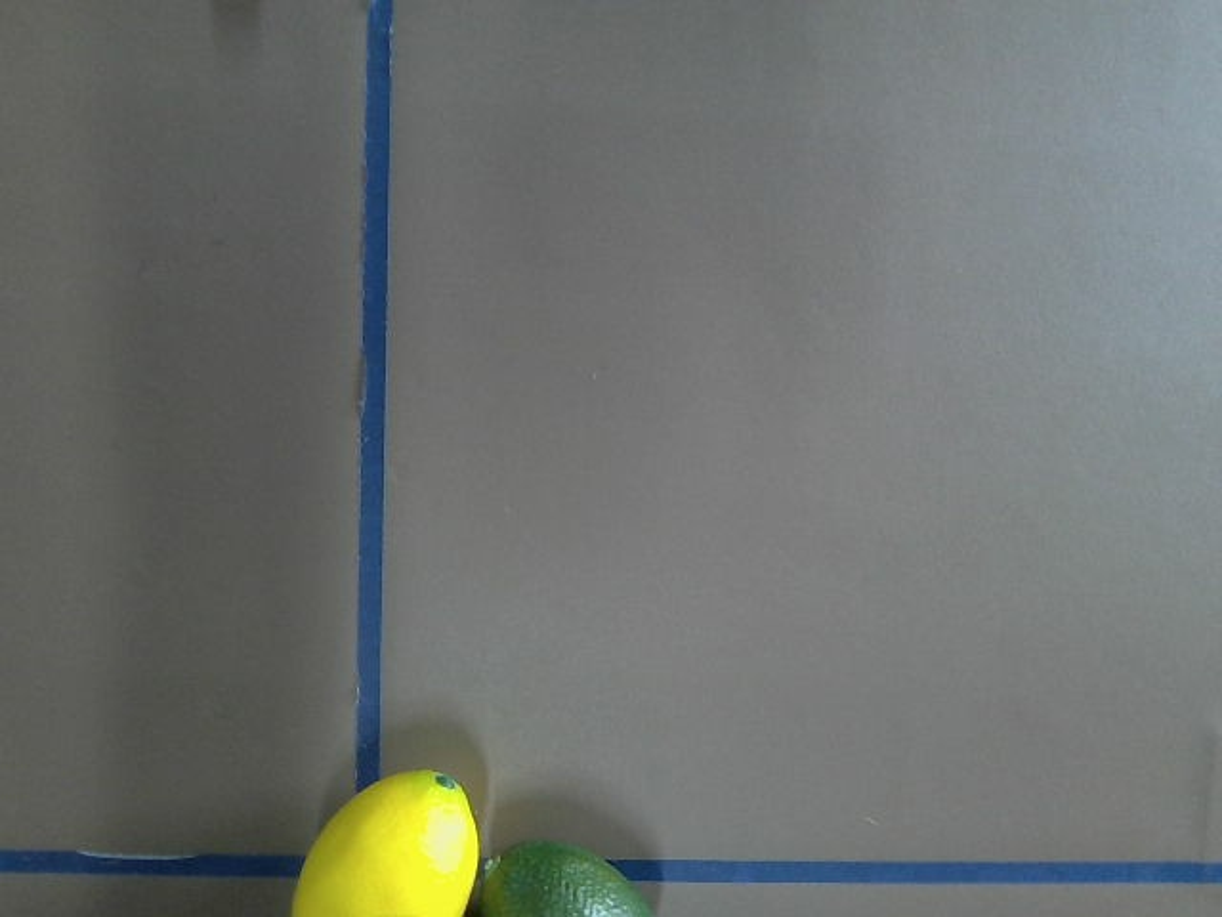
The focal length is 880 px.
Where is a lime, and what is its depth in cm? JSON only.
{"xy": [541, 877], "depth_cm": 34.2}
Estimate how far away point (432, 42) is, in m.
0.348
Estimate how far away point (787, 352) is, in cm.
36.5
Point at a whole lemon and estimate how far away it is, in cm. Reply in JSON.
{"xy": [396, 851], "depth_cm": 32.4}
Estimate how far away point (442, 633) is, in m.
0.369
